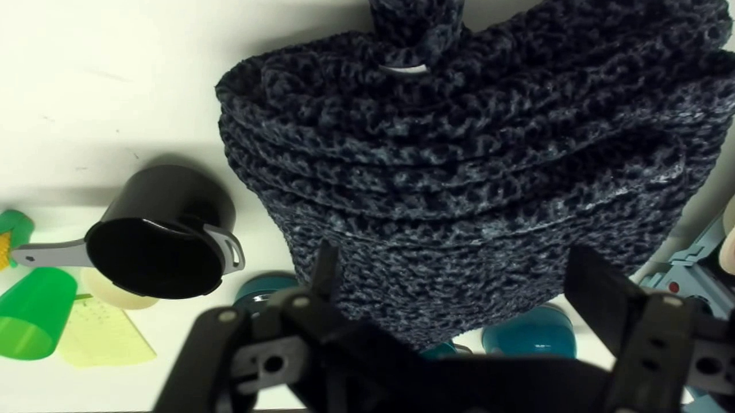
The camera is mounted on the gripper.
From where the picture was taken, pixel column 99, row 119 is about 38 cm away.
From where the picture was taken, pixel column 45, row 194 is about 43 cm away.
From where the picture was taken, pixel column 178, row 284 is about 41 cm away.
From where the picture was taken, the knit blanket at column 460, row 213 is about 26 cm away.
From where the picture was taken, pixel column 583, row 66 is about 28 cm away.
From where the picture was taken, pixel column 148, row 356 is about 59 cm away.
